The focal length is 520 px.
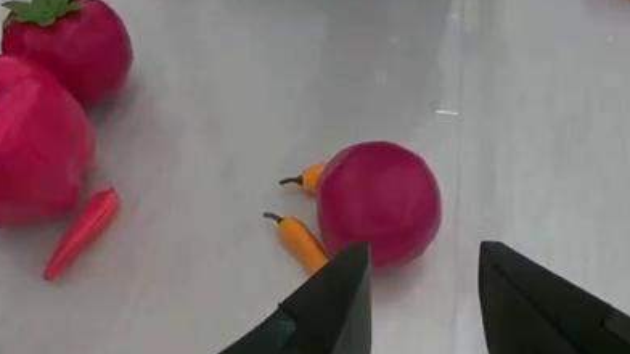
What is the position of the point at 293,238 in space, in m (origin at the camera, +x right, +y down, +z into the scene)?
(-0.011, 0.034, 0.289)

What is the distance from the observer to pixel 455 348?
266 millimetres

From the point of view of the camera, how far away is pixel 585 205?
12.08 inches

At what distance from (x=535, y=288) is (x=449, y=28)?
0.35 meters

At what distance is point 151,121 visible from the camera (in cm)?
35.2

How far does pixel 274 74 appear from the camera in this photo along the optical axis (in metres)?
0.37

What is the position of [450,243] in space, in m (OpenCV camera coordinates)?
(0.079, 0.039, 0.297)

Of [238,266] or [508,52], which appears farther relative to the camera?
[508,52]

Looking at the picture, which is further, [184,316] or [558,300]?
[184,316]

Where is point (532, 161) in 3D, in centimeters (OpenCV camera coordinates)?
(14.2, -1.0, 32.5)

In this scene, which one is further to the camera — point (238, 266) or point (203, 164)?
point (203, 164)

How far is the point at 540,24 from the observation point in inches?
15.54

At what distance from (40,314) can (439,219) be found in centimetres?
21.1

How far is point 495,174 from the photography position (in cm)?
32.1

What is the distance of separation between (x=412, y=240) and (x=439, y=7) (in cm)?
23.1

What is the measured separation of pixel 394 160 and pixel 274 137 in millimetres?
105

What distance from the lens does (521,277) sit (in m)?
0.09

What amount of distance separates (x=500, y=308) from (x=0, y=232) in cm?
30.5

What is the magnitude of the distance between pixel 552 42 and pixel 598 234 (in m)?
0.16

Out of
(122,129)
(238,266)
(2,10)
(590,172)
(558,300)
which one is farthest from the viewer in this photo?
(2,10)

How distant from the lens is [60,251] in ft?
0.95

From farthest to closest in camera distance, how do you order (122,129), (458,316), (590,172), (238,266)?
(122,129) → (590,172) → (238,266) → (458,316)

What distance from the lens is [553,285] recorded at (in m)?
0.08
